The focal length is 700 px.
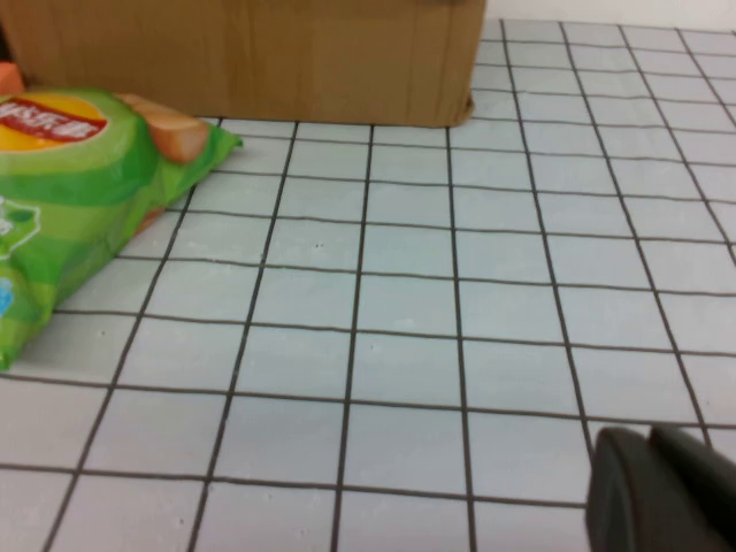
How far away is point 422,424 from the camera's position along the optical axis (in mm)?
289

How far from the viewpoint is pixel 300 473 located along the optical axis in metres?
0.270

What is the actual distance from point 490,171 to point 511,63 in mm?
141

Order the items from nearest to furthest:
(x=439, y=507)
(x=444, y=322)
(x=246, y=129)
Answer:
1. (x=439, y=507)
2. (x=444, y=322)
3. (x=246, y=129)

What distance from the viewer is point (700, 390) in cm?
31.1

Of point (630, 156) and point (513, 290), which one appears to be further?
point (630, 156)

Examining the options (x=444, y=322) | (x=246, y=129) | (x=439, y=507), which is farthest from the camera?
(x=246, y=129)

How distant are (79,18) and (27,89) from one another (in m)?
0.063

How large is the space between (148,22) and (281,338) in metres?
0.205

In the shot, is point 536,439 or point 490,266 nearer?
point 536,439

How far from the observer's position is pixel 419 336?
1.062ft

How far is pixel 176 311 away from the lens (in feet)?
1.069

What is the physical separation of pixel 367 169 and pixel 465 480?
20.8 centimetres

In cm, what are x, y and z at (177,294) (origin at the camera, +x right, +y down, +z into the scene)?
(-9.0, 0.2, 33.3)

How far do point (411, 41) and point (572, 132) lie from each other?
126 mm

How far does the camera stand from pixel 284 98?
432mm

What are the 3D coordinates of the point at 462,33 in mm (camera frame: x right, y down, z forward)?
(56, -148, 405)

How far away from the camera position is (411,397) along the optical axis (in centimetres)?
29.9

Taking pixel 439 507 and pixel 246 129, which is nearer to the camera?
pixel 439 507

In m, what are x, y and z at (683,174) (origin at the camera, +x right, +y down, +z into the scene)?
(0.194, -0.071, 0.429)

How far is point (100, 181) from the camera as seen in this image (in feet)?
1.049

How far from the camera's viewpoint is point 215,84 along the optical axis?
1.388ft

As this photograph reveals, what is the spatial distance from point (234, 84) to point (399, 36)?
10.3 centimetres
